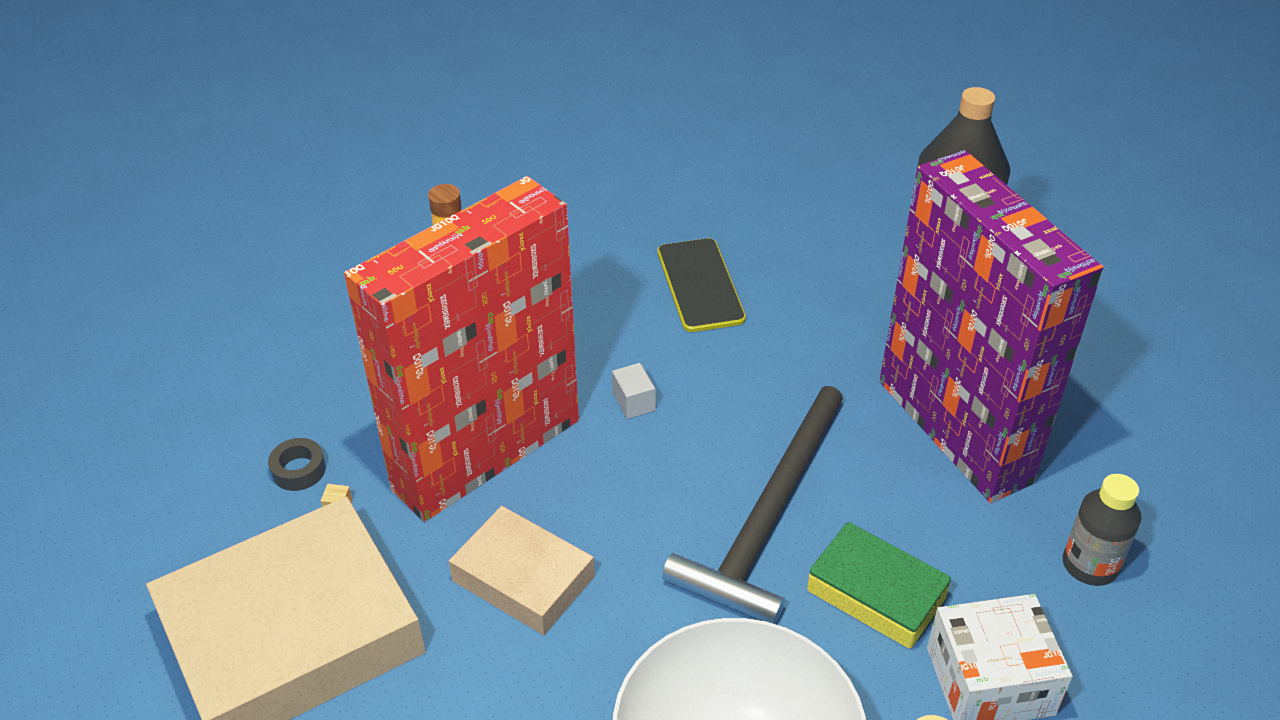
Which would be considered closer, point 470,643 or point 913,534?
point 470,643

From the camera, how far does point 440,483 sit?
4.058ft

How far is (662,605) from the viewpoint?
1.184 m

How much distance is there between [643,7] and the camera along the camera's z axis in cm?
193.9

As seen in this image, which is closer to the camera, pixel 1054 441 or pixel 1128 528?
pixel 1128 528

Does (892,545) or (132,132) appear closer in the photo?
(892,545)

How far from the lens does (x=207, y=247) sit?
1548 millimetres

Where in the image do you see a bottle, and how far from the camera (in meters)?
[1103, 531], 1.146 meters

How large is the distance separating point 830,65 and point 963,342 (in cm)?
72.8

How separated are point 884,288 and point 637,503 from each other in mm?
421

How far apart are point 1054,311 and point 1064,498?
10.15 inches

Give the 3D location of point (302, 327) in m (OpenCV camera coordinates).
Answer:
(-0.375, -0.036, 1.449)

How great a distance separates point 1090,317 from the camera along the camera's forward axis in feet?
4.770

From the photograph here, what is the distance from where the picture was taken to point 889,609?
1.141 meters

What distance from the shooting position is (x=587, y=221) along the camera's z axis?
1579 millimetres

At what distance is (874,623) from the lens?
1.158 m

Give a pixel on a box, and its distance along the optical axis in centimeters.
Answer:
[287,618], 111.3 centimeters

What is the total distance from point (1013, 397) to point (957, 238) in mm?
151

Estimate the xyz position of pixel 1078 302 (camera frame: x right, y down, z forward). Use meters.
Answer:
(0.371, -0.049, 1.103)
